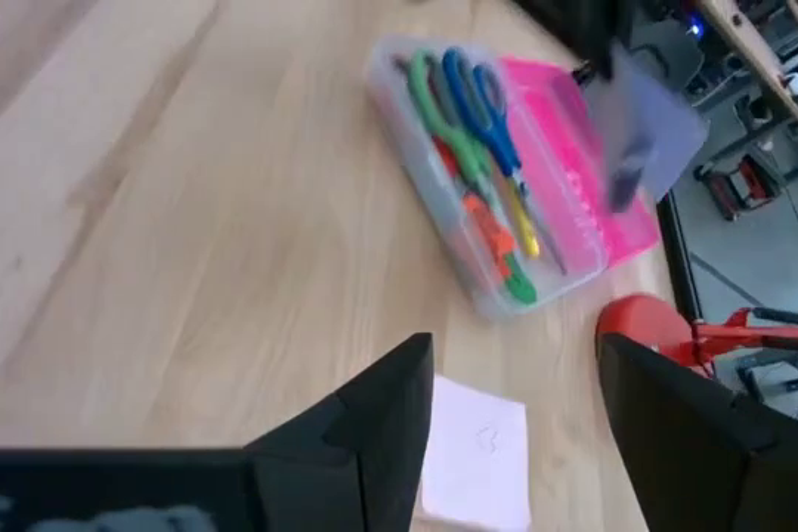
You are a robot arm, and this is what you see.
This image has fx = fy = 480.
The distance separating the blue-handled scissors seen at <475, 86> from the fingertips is 30 centimeters.
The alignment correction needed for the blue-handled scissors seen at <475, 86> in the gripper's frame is 1 centimeter to the left and 6 centimeters up.
